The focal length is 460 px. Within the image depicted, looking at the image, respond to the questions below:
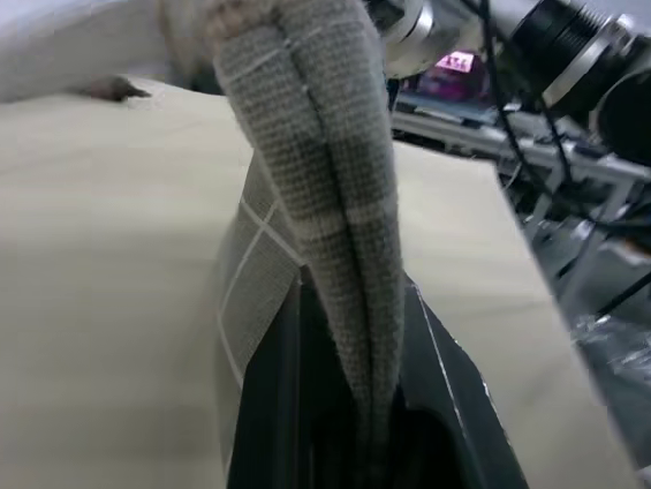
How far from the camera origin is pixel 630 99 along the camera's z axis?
268 millimetres

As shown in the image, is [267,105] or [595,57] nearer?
[267,105]

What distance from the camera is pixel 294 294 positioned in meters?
0.075

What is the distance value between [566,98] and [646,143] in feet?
0.173

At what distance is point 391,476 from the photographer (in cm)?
6.2

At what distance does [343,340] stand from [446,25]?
0.244 metres

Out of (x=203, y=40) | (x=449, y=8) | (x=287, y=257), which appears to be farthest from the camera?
(x=449, y=8)

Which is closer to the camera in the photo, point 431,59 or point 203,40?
point 203,40

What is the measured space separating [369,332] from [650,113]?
0.287 meters

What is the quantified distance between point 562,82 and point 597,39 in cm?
2.8

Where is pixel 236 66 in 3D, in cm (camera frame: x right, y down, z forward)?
(-1.1, -2.2, 5.6)

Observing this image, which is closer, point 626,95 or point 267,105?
point 267,105

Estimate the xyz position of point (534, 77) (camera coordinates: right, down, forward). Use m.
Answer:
(0.128, -0.103, 0.280)

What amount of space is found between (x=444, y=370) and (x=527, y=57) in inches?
10.61

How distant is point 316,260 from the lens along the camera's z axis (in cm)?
6.1

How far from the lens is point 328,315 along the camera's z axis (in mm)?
62

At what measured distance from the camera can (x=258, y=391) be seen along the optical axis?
2.37 inches

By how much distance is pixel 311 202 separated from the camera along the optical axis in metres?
0.059

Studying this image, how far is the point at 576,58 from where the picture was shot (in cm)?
26.8

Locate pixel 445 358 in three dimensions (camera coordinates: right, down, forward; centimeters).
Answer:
(1.7, 1.6, 6.6)

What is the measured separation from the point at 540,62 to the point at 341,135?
26.7 cm

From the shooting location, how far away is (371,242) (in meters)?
0.060

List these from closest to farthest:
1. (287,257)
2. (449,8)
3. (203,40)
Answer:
(203,40)
(287,257)
(449,8)
